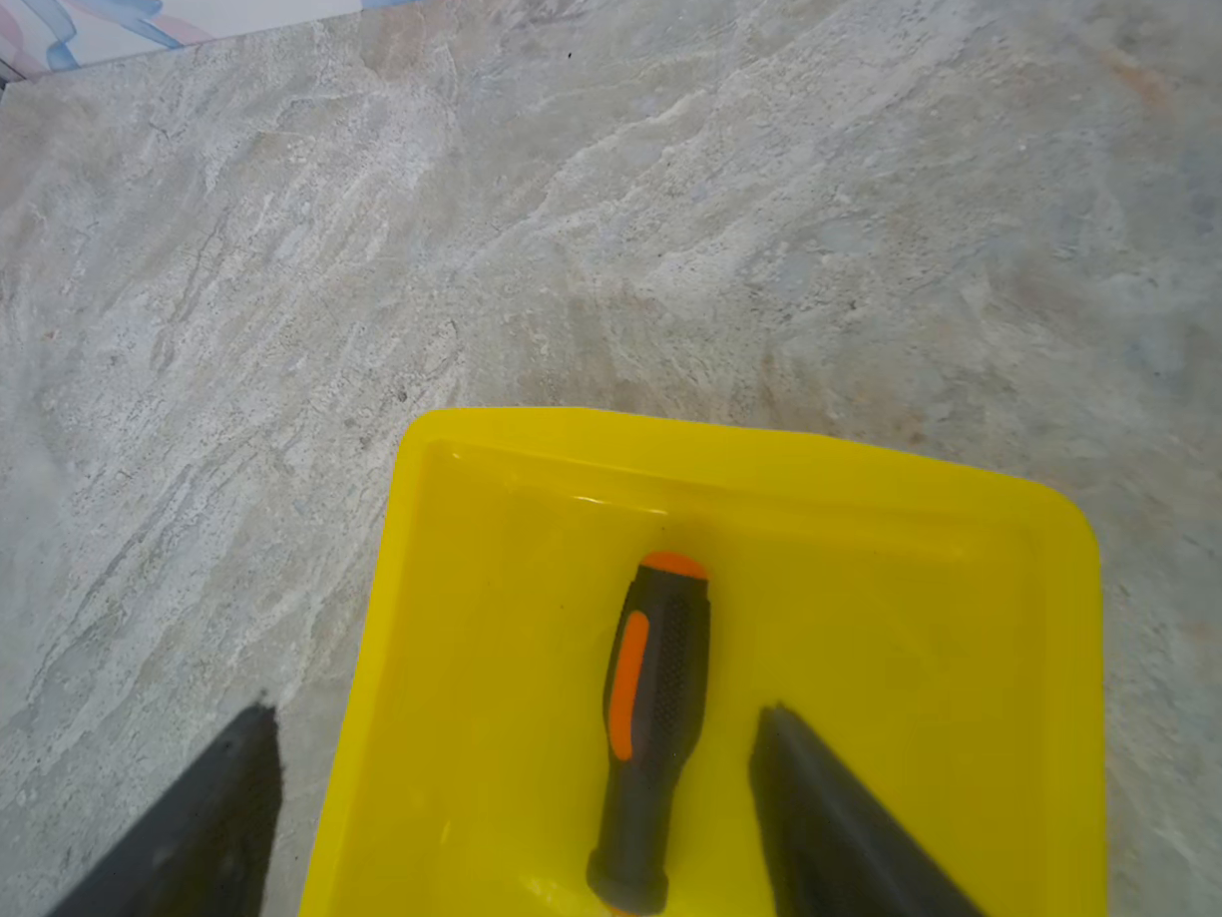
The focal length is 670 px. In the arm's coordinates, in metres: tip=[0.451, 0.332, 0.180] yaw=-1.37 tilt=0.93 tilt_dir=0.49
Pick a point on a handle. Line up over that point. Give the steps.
Handle: pixel (650, 696)
Going straight down, the gripper lands at: (662, 702)
Gap right in the picture ≈ -0.003 m
Gap up in the picture ≈ 0.002 m
Picture right, in the arm's axes = (cos(yaw), sin(yaw)) = (cos(-1.37), sin(-1.37)) = (0.199, -0.980)
Picture up, in the arm's axes = (-sin(yaw), cos(yaw)) = (0.980, 0.199)
Move = gap right × picture right + gap up × picture up = -0.003 × (0.199, -0.980) + 0.002 × (0.980, 0.199) = (0.001, 0.003) m
Goal = tip + move = (0.451, 0.332) + (0.001, 0.003) = (0.452, 0.335) m
Length of the move = √(0.001² + 0.003²) = 0.003 m
Lined up before moving (within 0.02 m)? 0.003 < 0.02, so yes
